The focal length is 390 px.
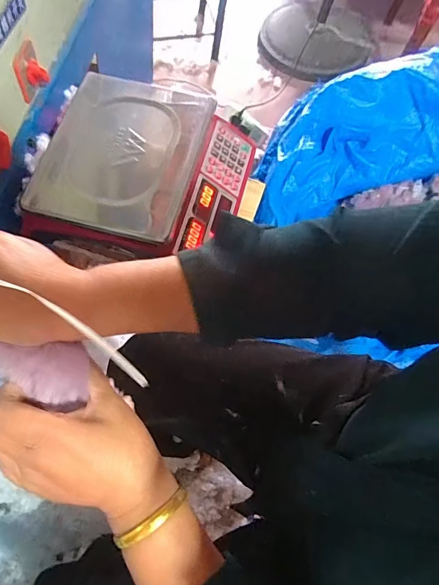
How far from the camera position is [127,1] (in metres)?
1.278

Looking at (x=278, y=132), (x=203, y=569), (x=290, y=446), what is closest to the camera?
(x=203, y=569)

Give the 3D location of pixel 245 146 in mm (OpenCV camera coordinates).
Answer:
(36, -245, 743)

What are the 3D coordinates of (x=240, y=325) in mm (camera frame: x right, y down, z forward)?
(15, 30, 335)

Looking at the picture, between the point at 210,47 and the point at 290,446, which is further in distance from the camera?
the point at 210,47

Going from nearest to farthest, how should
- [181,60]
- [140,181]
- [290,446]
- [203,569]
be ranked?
[203,569]
[290,446]
[140,181]
[181,60]

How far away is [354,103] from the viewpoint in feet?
3.830

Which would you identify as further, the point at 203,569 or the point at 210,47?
the point at 210,47

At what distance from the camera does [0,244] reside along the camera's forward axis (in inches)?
9.67

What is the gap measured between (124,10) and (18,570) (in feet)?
4.981

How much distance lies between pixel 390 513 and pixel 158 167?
2.132 ft

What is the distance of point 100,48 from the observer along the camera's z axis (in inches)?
51.74

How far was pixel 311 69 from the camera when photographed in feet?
5.382

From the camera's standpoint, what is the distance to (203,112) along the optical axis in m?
0.697

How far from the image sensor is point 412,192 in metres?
1.348

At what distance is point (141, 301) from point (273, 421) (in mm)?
253

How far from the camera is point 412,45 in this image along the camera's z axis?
1.670 metres

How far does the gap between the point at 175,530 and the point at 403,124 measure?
4.201 feet

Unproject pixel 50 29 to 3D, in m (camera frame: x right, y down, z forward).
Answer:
(-0.277, -0.410, 0.665)

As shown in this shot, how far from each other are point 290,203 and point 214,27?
1039 mm

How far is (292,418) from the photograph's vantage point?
448mm

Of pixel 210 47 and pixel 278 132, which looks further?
pixel 210 47

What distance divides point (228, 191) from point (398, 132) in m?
0.783
